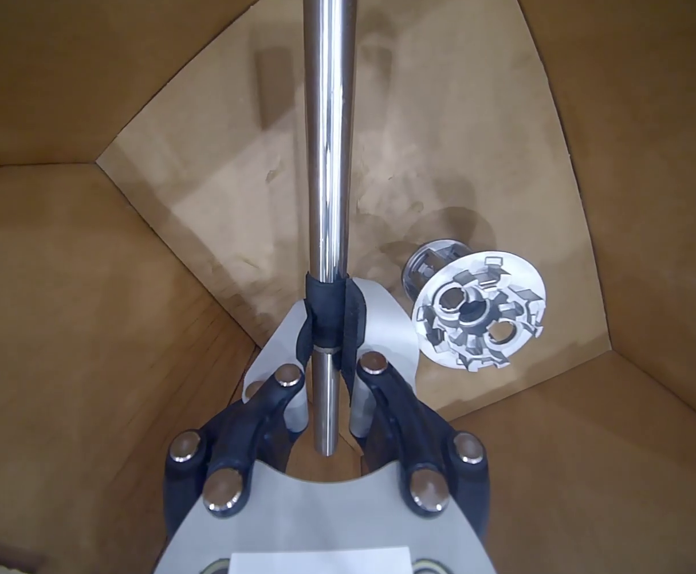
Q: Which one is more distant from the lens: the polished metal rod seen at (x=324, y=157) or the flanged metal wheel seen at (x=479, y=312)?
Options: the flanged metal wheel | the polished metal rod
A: the flanged metal wheel
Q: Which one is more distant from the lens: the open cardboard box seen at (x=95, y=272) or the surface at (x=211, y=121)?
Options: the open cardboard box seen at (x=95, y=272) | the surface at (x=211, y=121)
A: the surface at (x=211, y=121)
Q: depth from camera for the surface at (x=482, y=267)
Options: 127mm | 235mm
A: 127mm
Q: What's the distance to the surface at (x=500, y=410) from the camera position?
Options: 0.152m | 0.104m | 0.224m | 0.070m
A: 0.224m
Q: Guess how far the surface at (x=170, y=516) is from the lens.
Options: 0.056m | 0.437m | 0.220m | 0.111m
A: 0.056m
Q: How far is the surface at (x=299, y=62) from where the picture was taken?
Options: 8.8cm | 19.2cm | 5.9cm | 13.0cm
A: 13.0cm
